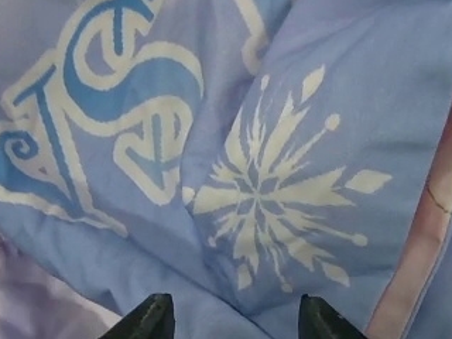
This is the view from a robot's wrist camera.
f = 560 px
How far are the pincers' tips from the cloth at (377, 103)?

Roughly 63 mm

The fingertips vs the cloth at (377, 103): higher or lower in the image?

Lower

